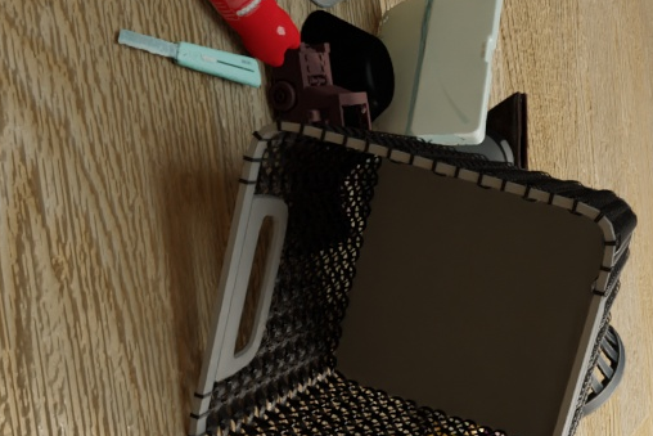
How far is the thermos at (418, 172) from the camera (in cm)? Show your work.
Opposite edges: (379, 174), (531, 173)
True span parallel to the image plane ≈ 15.5 cm
Apparent span = sqrt((531 - 379)^2 + (174 - 173)^2) = 152 px
Focal length ≈ 1180 px
Depth = focal length * true span / apparent span = 1180 * 15.5 / 152 = 120.3 cm
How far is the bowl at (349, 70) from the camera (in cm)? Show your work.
Opposite edges: (307, 15), (393, 97)
True span parallel to the image plane ≈ 10.5 cm
Apparent span = sqrt((393 - 307)^2 + (97 - 15)^2) = 119 px
Depth = focal length * true span / apparent span = 1180 * 10.5 / 119 = 104.1 cm
